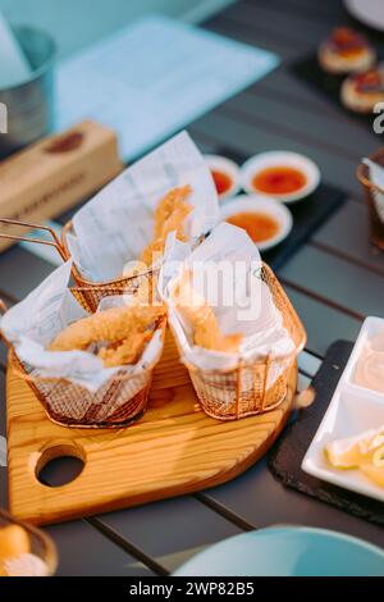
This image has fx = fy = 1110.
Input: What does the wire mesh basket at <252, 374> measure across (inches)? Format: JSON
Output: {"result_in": 4.3}
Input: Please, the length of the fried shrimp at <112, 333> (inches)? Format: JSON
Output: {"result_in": 3.8}
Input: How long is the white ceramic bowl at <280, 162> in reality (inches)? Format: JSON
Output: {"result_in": 3.5}
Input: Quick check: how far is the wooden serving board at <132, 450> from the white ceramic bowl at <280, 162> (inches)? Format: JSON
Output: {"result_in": 18.3}
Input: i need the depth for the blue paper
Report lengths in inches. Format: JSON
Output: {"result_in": 60.1}
